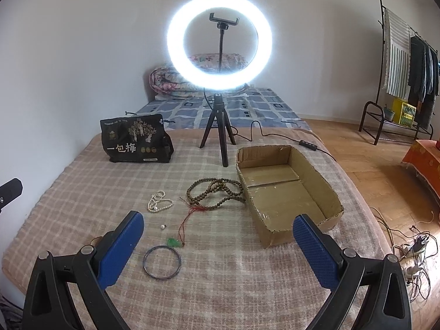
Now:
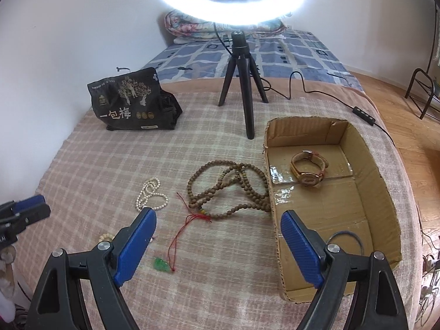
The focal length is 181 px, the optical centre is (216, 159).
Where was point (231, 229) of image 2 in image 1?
[221, 214]
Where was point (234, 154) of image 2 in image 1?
[216, 174]
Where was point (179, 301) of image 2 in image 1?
[190, 266]
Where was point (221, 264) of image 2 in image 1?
[218, 235]
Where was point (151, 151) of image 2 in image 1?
[154, 175]
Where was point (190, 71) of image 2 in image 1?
[173, 123]
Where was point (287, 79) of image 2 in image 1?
[249, 128]
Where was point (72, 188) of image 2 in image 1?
[82, 201]
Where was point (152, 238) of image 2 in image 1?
[165, 226]
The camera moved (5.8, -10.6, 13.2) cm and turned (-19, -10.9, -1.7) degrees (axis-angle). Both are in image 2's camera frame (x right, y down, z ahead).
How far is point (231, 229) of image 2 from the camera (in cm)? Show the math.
Match in image 1: (221, 214)
Lens distortion: small
Without the rotation = (221, 214) rotated by (19, 10.9, 1.7) degrees = (255, 153)
Disparity in y = 153 - 229 = -76 px
Pixels from centre = 153 - 159 = -6 px
Depth = (focal length * move down - pixels from centre * move ahead) / disparity = (181 * (-10.6) - (-6) * 13.2) / (-76) = (-1918.6 - (-79.2)) / (-76) = -1839.4 / (-76) = 24.2 cm
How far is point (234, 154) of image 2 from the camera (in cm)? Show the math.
Match in image 1: (216, 174)
Lens distortion: small
Without the rotation = (216, 174) rotated by (19, 10.9, 1.7) degrees = (252, 113)
Disparity in y = 113 - 154 = -41 px
Pixels from centre = 113 - 159 = -46 px
Depth = (focal length * move down - pixels from centre * move ahead) / disparity = (181 * (-10.6) - (-46) * 13.2) / (-41) = (-1918.6 - (-607.2)) / (-41) = -1311.4 / (-41) = 32.0 cm
